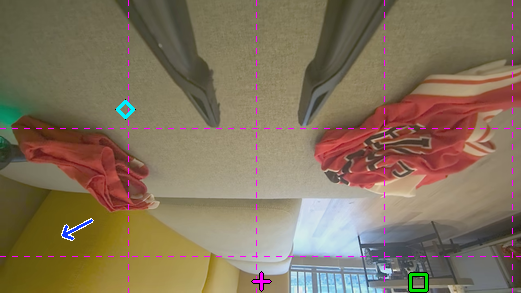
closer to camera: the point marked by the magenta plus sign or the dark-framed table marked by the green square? dark-framed table marked by the green square
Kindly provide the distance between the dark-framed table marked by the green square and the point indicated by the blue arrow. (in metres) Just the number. 2.272
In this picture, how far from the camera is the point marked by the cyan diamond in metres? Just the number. 0.242
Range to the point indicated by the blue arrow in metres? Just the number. 0.582
